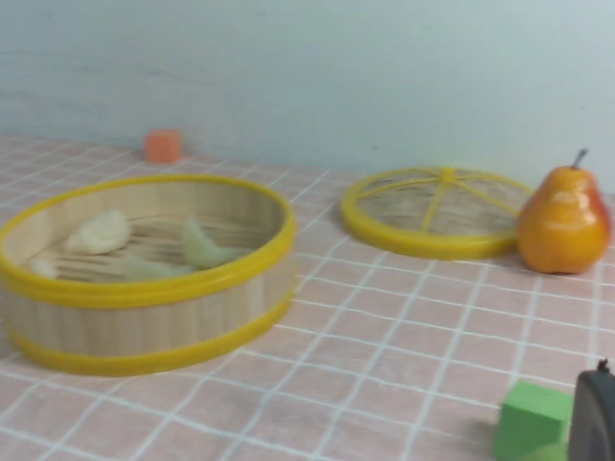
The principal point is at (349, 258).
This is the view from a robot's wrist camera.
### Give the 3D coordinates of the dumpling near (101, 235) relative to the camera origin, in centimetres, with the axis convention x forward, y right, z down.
[52.2, -20.1, -2.0]

